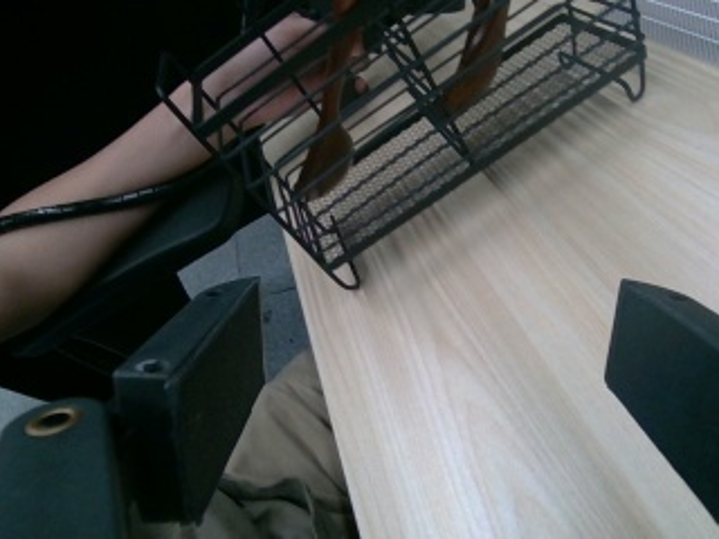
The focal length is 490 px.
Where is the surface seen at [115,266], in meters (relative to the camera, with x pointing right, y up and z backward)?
(-0.190, 0.003, -0.392)

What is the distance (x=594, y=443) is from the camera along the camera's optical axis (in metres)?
0.18

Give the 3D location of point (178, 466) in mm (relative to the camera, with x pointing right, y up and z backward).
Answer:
(-25, -27, -68)

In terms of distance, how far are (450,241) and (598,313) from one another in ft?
0.31

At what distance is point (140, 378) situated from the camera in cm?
6.5

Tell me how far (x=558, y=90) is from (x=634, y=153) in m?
0.08

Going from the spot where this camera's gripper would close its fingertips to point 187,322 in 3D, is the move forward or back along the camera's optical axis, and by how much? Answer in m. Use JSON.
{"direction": "back", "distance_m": 0.031}

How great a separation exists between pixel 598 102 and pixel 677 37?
2.31 inches

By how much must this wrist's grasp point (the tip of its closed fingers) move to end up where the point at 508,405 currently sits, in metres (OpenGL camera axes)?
(0.048, -0.051, -0.091)

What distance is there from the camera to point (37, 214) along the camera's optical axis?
37.1 cm

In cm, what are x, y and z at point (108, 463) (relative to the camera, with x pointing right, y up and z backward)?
(-2.8, -2.2, -5.6)

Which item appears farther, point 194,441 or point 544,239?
point 544,239

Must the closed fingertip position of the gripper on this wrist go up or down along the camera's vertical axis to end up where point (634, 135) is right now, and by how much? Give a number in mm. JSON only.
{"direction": "up", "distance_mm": 77}

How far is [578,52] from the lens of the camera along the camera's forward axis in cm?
30.4

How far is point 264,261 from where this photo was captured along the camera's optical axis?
4.831 ft

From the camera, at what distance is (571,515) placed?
0.17 meters

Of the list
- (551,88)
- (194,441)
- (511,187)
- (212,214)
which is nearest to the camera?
(194,441)

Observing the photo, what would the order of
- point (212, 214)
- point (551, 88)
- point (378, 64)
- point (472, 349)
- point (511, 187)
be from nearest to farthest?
point (472, 349) < point (511, 187) < point (551, 88) < point (212, 214) < point (378, 64)

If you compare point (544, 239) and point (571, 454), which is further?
point (544, 239)

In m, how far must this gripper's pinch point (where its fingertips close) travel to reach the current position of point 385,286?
0.17

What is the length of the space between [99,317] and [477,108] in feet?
1.15

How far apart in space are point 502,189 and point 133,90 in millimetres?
1048

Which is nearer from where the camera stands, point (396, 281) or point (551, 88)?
point (396, 281)

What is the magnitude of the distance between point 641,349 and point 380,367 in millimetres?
173

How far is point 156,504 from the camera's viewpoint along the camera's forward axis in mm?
69

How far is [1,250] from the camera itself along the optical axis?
37.7 centimetres

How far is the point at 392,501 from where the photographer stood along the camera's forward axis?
0.21 metres
